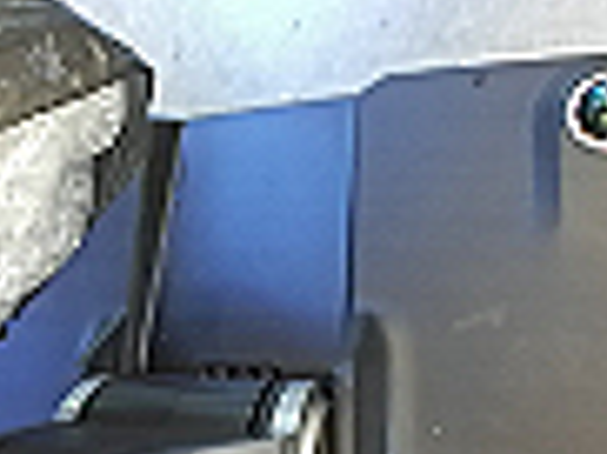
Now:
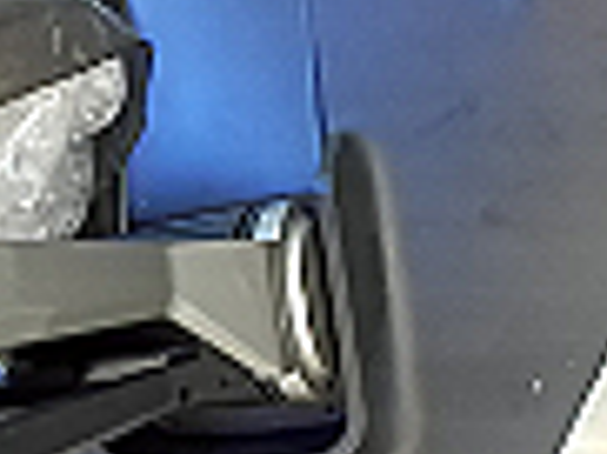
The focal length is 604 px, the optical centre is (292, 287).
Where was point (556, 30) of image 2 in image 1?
[587, 264]
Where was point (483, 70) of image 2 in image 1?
[513, 286]
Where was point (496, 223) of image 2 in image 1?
[508, 439]
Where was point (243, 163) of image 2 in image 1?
[270, 317]
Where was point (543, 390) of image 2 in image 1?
out of view
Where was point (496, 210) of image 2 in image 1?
[509, 426]
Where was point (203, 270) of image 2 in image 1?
out of view
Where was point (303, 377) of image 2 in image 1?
out of view
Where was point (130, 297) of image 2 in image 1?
out of view
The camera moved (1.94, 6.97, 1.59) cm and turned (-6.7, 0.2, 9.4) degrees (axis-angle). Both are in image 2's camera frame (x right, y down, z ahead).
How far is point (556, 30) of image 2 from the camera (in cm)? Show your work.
Same point in image 1: (587, 264)
Lens distortion: small
Without the rotation = (587, 264) rotated by (6.7, -0.2, -9.4) degrees = (575, 144)
Disparity in y = 144 − 30 = 114 px
Pixels from centre = 144 − 287 = -143 px
Depth = (focal length × move down − pixels from centre × move ahead) / disparity = (604 × 6.97 − (-143) × 1.59) / 114 = (4209.88 − (-227.37)) / 114 = 4437.25 / 114 = 38.9 cm
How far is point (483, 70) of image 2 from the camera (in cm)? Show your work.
Same point in image 1: (513, 286)
Lens distortion: small
Without the rotation = (513, 286) rotated by (6.7, -0.2, -9.4) degrees = (504, 179)
Disparity in y = 179 − 70 = 109 px
Pixels from centre = 179 − 287 = -108 px
Depth = (focal length × move down − pixels from centre × move ahead) / disparity = (604 × 6.97 − (-108) × 1.59) / 109 = (4209.88 − (-171.72)) / 109 = 4381.6 / 109 = 40.2 cm
